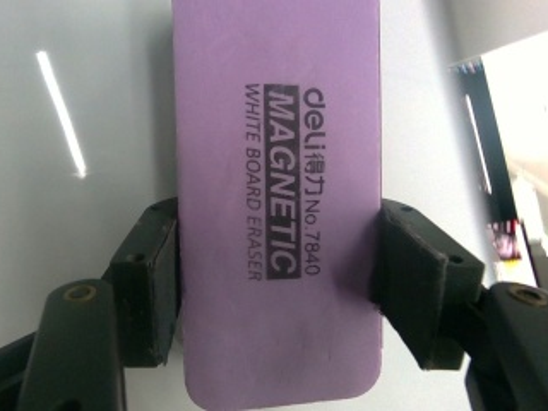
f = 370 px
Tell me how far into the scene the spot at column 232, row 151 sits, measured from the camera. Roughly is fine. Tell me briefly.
9 cm from the camera.
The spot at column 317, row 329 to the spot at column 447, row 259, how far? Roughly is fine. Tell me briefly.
Somewhere around 4 cm.
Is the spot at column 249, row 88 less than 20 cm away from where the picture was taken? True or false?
True
